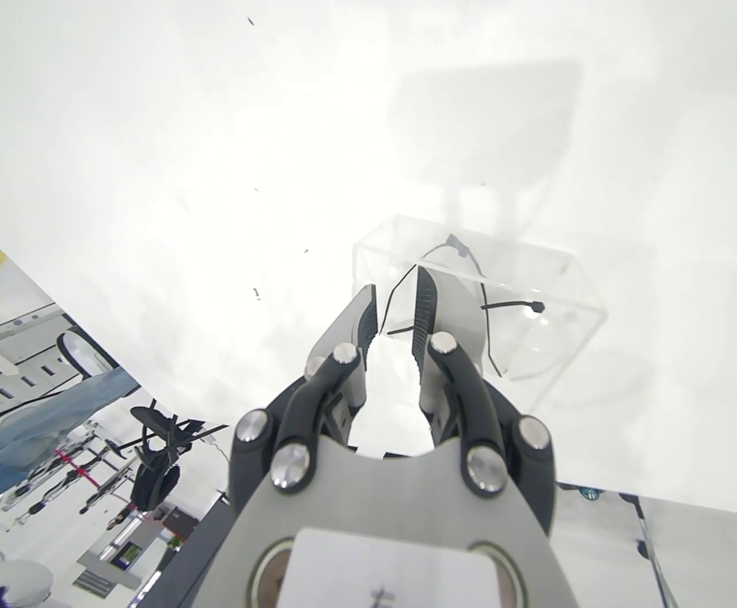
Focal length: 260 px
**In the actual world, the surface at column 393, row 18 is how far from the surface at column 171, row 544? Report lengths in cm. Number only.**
646.0

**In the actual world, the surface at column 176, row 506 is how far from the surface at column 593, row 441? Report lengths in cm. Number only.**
648.0

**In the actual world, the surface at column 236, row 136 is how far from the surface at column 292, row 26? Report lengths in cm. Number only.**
6.5

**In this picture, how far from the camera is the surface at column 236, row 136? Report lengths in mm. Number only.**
147

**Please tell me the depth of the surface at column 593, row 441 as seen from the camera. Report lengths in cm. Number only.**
16.4

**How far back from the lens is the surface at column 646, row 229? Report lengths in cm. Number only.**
10.1

